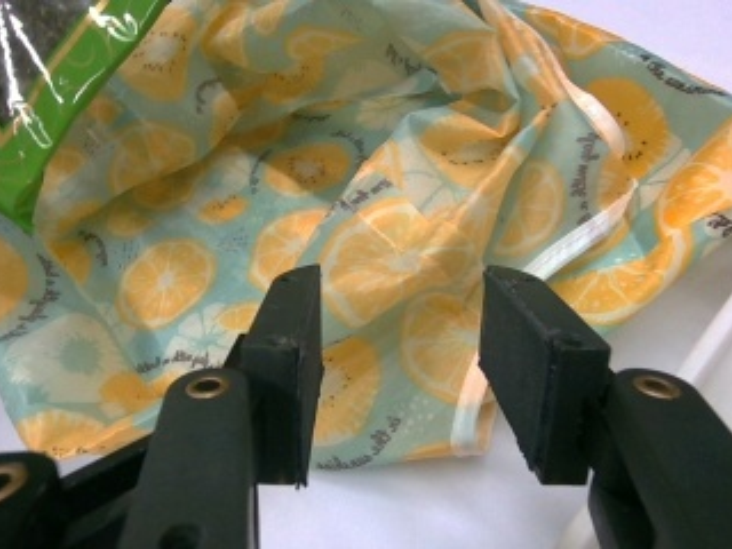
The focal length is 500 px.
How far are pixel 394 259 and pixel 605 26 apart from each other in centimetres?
24.4

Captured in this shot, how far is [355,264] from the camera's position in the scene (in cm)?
14.5

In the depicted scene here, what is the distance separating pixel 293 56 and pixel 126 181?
0.111 meters

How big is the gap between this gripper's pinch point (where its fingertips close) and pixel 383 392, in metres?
0.056

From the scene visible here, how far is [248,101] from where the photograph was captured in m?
0.277

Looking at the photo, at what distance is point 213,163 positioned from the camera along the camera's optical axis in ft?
0.934

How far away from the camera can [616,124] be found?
7.31 inches

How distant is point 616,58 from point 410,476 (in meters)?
0.172

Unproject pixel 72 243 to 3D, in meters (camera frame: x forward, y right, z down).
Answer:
(0.265, -0.159, -0.017)

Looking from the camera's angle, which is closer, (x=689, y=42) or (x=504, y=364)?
(x=504, y=364)

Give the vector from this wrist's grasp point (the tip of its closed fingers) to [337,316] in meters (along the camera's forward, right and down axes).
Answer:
(0.028, -0.016, 0.004)

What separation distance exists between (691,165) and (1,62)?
21.5 centimetres

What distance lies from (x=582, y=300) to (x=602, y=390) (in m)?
0.095

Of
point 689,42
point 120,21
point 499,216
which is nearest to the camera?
point 120,21

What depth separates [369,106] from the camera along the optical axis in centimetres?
28.1

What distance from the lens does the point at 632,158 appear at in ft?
0.649

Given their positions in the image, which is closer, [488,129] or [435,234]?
[435,234]

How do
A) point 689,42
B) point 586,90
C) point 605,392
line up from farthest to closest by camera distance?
point 689,42, point 586,90, point 605,392

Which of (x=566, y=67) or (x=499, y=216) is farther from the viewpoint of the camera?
(x=566, y=67)

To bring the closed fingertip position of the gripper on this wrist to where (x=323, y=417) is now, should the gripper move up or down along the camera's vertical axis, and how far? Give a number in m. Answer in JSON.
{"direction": "down", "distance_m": 0.039}

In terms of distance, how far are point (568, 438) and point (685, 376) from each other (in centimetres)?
7.2

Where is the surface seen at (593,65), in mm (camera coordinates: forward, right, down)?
(198, 90, -83)

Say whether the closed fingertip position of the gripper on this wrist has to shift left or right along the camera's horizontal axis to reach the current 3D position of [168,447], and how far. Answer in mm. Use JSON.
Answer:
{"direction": "left", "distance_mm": 30}

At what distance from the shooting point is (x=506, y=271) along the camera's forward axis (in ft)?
0.336

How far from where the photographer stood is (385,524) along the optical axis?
15.9 centimetres

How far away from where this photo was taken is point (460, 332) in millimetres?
160

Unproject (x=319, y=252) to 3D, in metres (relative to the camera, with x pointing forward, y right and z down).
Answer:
(0.152, -0.014, -0.007)
